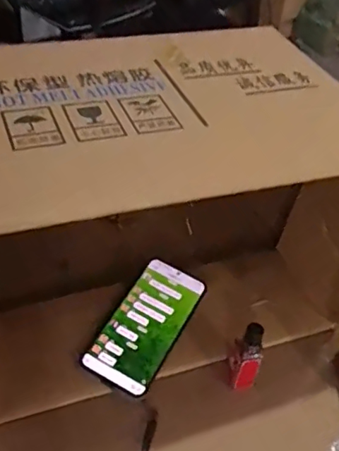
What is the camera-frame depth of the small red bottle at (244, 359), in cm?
55.8
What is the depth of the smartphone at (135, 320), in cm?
59.7
